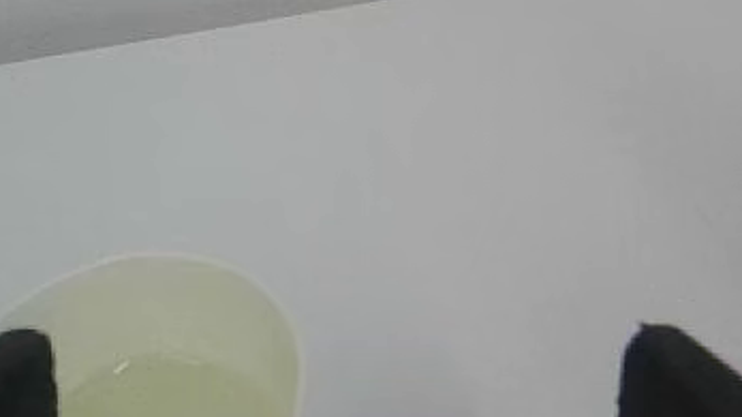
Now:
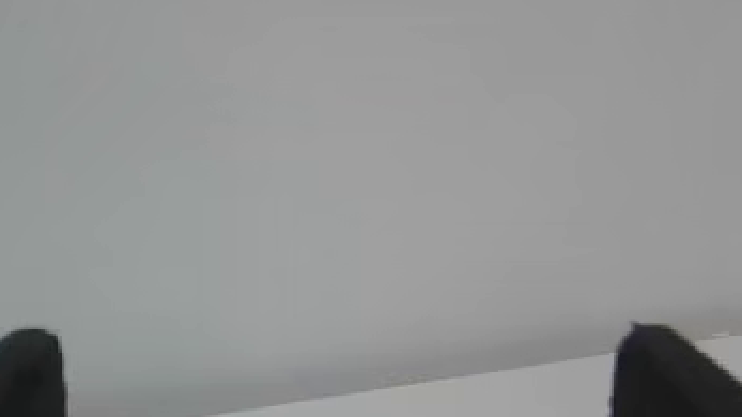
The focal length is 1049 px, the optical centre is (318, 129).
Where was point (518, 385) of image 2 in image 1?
out of view
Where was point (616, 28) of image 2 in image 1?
out of view
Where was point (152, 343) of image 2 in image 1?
out of view
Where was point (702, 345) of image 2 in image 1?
out of view
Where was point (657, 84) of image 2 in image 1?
out of view
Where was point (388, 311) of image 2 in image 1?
out of view
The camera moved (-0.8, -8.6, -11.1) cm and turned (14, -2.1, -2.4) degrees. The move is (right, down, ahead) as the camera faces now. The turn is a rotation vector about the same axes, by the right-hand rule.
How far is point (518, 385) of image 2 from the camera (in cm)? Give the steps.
Match in image 1: out of view, so can't triangulate
Estimated depth ≈ 59.9 cm
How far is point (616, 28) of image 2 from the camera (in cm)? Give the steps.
Match in image 1: out of view, so can't triangulate
Estimated depth ≈ 54.5 cm
